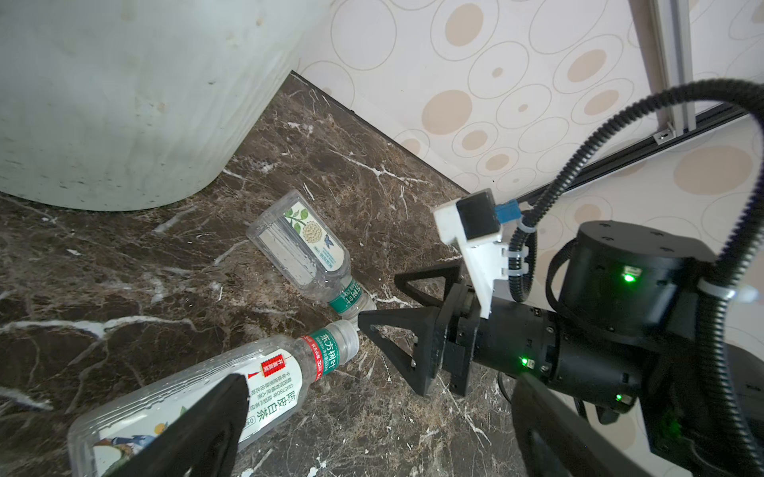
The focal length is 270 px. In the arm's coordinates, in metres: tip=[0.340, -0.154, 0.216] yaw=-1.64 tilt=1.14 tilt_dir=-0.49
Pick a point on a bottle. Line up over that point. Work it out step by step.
Bottle: pixel (290, 234)
Going straight down, the gripper lands at: (214, 397)
Error right in the picture ≈ 0.018 m
Error up in the picture ≈ 0.131 m
Picture right, in the arm's axes = (cos(yaw), sin(yaw)) = (cos(-1.64), sin(-1.64)) = (-0.069, -0.998)
Picture up, in the arm's axes = (-sin(yaw), cos(yaw)) = (0.998, -0.069)
Move = error right * picture right + error up * picture up = 0.018 * (-0.069, -0.998) + 0.131 * (0.998, -0.069) = (0.129, -0.027) m
Goal = tip + move = (0.340, -0.154) + (0.129, -0.027) = (0.469, -0.181) m
Distance to move = sqrt(0.129^2 + (-0.027)^2) = 0.132 m
Lined up before the move (within 0.02 m)? 0.132 >= 0.02, so no
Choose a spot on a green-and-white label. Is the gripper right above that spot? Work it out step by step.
Green-and-white label: pixel (348, 297)
Going straight down, the gripper lands at: (214, 397)
Error right in the picture ≈ 0.099 m
Error up in the picture ≈ 0.091 m
Picture right, in the arm's axes = (cos(yaw), sin(yaw)) = (cos(-1.64), sin(-1.64)) = (-0.069, -0.998)
Picture up, in the arm's axes = (-sin(yaw), cos(yaw)) = (0.998, -0.069)
Move = error right * picture right + error up * picture up = 0.099 * (-0.069, -0.998) + 0.091 * (0.998, -0.069) = (0.084, -0.105) m
Goal = tip + move = (0.340, -0.154) + (0.084, -0.105) = (0.424, -0.259) m
Distance to move = sqrt(0.084^2 + (-0.105)^2) = 0.134 m
Lined up (within 0.02 m)? 0.134 >= 0.02, so no
